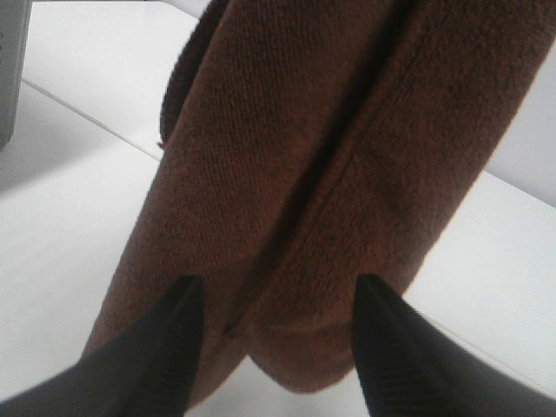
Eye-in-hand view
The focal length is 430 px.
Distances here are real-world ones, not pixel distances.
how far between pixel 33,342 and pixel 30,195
5.7 in.
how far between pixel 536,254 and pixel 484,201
5.2 in.
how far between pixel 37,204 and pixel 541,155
35.4 in.
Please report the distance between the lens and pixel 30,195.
14.7 in.
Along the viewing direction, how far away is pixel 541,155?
34.8 in.
